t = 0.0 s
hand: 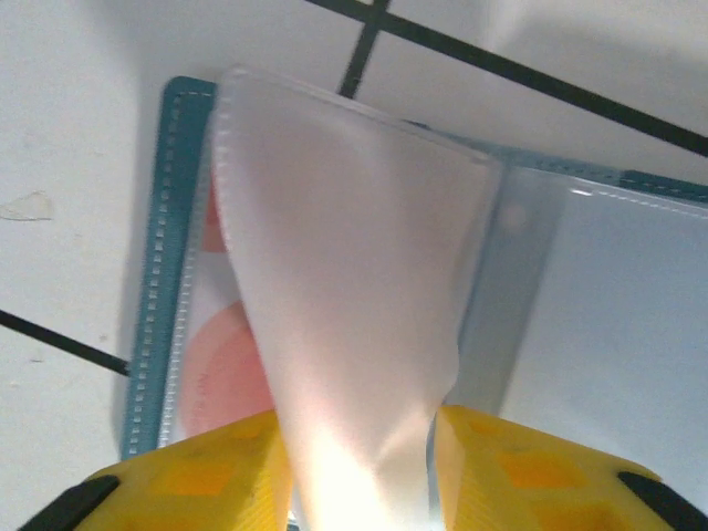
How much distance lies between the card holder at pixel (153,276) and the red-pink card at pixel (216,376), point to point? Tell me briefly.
Just about 0.028 metres.

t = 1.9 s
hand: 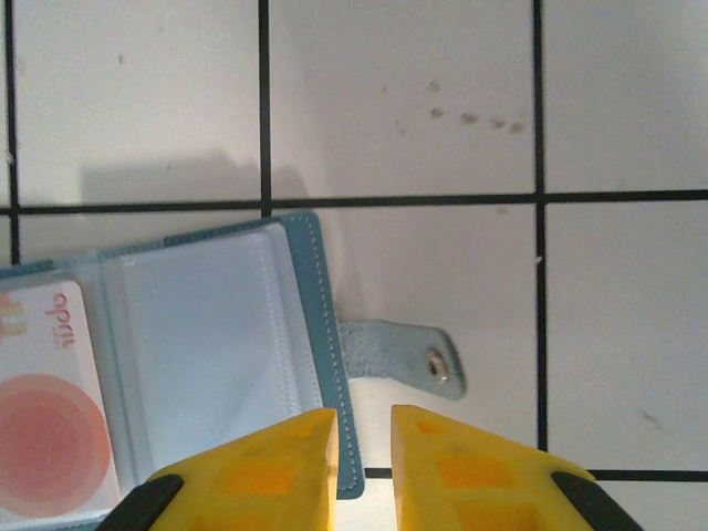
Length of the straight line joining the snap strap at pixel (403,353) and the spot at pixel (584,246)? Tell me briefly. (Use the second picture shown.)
0.076 metres or so.

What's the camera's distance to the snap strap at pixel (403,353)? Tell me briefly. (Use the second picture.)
The snap strap at pixel (403,353) sits about 0.156 metres away.

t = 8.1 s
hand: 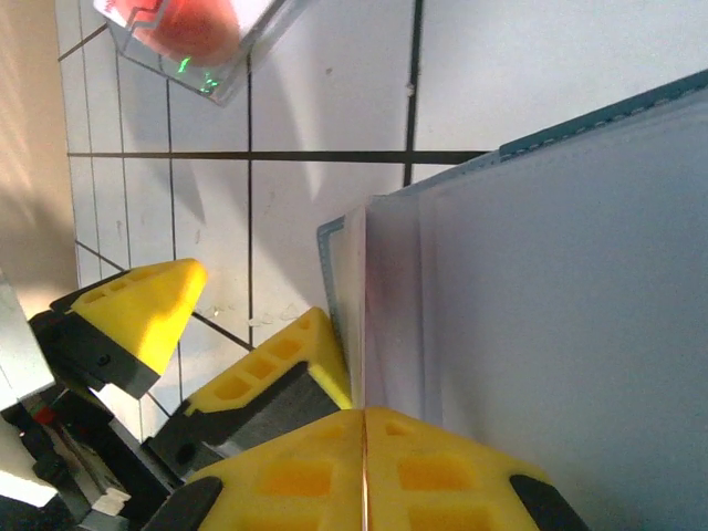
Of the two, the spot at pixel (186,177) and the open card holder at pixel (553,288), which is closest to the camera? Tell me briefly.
The nearer one is the open card holder at pixel (553,288).

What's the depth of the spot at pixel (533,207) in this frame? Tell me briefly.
The depth is 0.104 metres.

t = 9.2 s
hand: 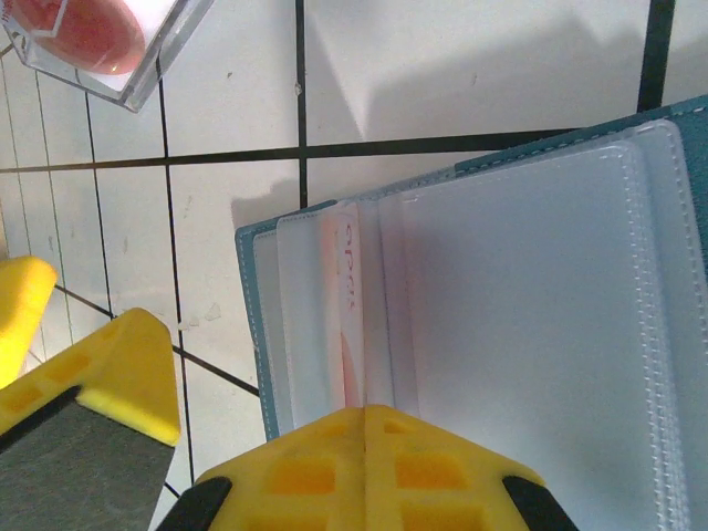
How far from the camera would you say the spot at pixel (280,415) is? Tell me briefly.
I'd estimate 0.175 metres.

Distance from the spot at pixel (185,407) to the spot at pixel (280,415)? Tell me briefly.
Straight line: 0.095 metres.

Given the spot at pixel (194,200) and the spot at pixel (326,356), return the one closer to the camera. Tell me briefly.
Looks like the spot at pixel (326,356).

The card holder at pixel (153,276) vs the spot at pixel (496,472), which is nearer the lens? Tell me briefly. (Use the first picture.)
Should be the spot at pixel (496,472).

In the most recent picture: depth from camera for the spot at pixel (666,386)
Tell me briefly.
Around 0.084 metres.

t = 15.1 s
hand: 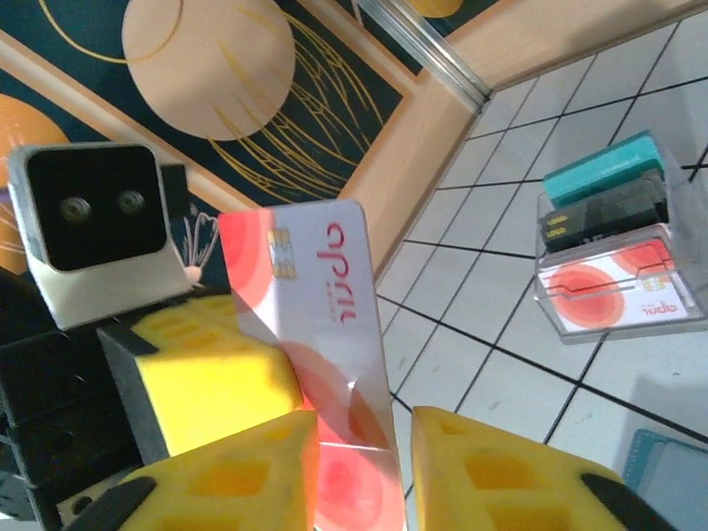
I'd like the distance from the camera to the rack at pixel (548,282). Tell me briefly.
About 0.342 metres from the camera.

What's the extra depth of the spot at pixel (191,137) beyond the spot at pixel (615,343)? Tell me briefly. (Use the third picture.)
About 0.163 metres.

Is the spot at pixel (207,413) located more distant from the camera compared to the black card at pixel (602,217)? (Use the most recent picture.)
no

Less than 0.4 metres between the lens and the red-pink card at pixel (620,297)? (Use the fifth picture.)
yes

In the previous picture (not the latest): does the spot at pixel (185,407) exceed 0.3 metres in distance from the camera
no

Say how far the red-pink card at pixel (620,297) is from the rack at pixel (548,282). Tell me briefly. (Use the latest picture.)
About 0.051 metres, straight-line.

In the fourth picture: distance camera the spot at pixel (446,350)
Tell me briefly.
Its depth is about 0.118 metres.

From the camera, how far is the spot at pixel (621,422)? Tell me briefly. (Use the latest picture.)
Close to 0.289 metres.

